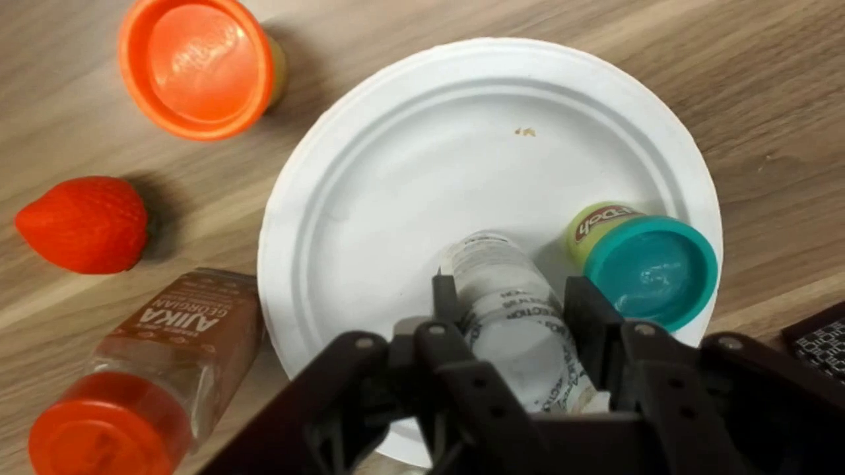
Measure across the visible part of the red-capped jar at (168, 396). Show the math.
Real span ~ 5.1 cm
Opposite edges: (102, 340), (211, 432)
Apparent span = sqrt((211 - 102)**2 + (432 - 340)**2) = 143 px
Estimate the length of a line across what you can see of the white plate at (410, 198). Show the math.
Real span ~ 19.3 cm
Opposite edges: (259, 238), (686, 129)
Apparent span = sqrt((686 - 259)**2 + (238 - 129)**2) = 441 px
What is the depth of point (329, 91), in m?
0.220
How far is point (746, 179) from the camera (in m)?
0.235
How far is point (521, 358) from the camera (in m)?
0.150
